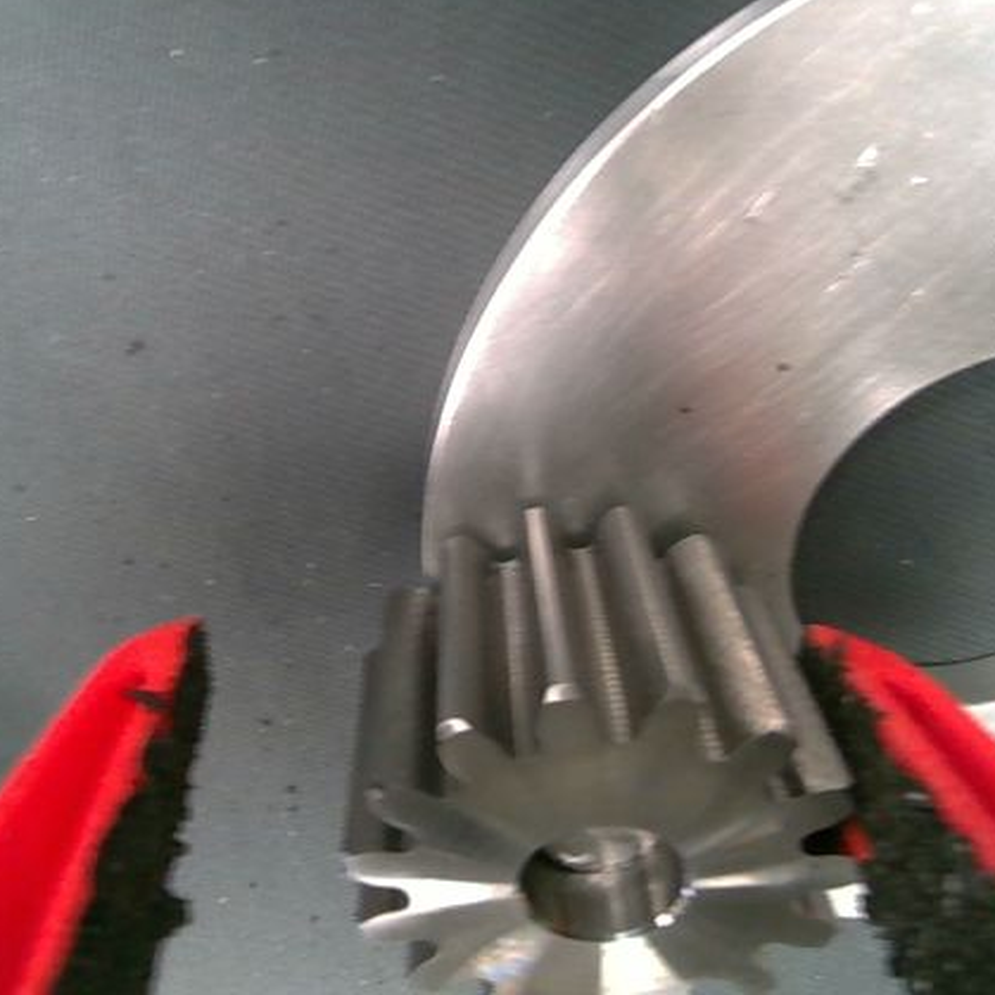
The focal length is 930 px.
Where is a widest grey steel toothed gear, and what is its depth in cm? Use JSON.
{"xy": [599, 763], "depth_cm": 7.9}
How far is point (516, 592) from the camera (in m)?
0.09
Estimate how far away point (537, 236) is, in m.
0.09
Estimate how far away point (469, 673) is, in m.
0.08
